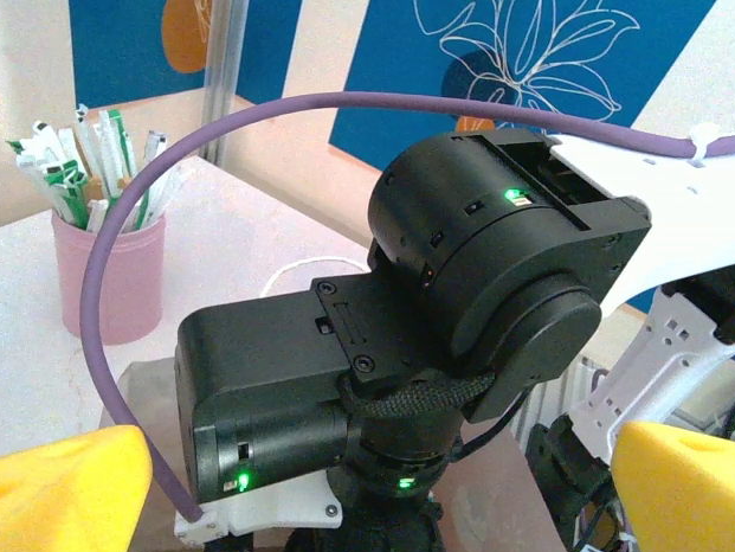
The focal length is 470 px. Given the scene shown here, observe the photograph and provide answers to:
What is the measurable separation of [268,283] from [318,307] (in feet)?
1.767

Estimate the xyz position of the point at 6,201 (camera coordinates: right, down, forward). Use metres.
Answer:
(-0.486, -0.100, 0.625)

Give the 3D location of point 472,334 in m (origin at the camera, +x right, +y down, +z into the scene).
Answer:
(0.032, 0.018, 0.140)

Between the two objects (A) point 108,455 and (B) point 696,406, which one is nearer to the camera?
(A) point 108,455

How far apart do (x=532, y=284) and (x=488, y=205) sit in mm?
27

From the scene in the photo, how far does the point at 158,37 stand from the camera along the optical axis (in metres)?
0.702

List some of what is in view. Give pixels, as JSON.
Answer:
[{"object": "pink cup", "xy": [108, 275]}]

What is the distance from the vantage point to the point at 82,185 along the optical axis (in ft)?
1.304

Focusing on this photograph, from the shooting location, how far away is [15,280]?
0.558 metres

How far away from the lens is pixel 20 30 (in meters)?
0.536

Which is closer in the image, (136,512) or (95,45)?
(136,512)

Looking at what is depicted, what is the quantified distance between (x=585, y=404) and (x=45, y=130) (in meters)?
0.583

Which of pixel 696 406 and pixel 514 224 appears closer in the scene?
pixel 514 224

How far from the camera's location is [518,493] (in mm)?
269

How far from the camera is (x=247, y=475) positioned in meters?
0.153

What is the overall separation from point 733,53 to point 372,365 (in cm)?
65.6

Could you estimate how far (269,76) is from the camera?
0.823m

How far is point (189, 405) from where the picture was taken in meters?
0.141
